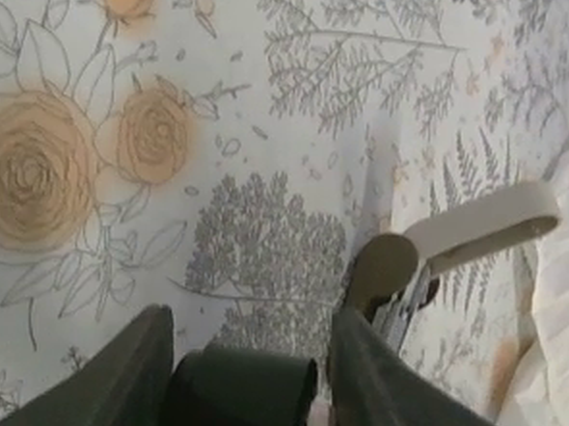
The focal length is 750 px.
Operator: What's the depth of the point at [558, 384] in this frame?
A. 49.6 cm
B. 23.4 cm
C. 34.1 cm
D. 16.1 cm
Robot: A.
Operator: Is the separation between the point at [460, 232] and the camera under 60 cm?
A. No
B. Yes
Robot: B.
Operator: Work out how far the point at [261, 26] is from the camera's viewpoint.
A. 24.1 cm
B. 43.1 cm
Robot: A.
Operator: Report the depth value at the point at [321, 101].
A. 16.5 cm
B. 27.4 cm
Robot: B.
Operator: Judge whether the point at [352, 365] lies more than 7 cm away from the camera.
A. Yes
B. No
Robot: A.
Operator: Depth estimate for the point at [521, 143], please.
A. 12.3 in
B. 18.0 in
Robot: B.
